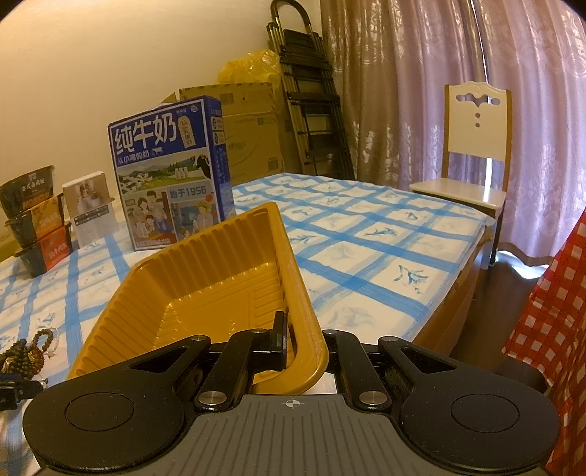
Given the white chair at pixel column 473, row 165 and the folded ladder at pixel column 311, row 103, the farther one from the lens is the folded ladder.
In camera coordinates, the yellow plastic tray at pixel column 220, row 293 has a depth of 305 millimetres.
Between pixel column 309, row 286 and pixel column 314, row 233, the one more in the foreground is pixel column 309, row 286.
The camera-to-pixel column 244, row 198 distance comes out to 797 millimetres.
